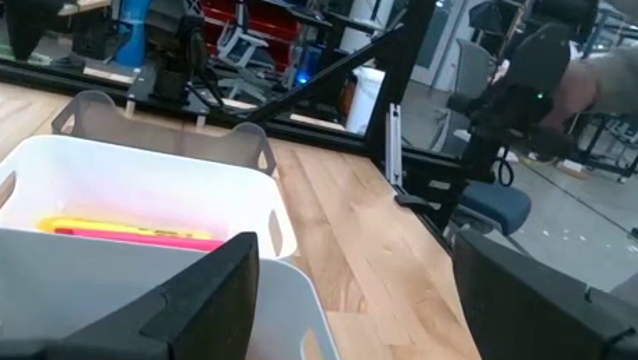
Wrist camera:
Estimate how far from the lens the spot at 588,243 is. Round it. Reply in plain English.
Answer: From the lens, the spot at 588,243 is about 131 inches away.
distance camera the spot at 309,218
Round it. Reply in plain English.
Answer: The spot at 309,218 has a depth from the camera of 21 inches.
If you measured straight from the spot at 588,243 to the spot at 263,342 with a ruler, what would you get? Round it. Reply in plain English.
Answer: The direct distance between the spot at 588,243 and the spot at 263,342 works out to 145 inches.
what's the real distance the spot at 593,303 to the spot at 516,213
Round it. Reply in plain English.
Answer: A string stretched from the spot at 593,303 to the spot at 516,213 would measure 77 inches.
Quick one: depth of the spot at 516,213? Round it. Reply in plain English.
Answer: The depth of the spot at 516,213 is 73 inches.
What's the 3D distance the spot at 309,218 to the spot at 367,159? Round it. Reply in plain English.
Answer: A straight line from the spot at 309,218 to the spot at 367,159 would be 12 inches long.
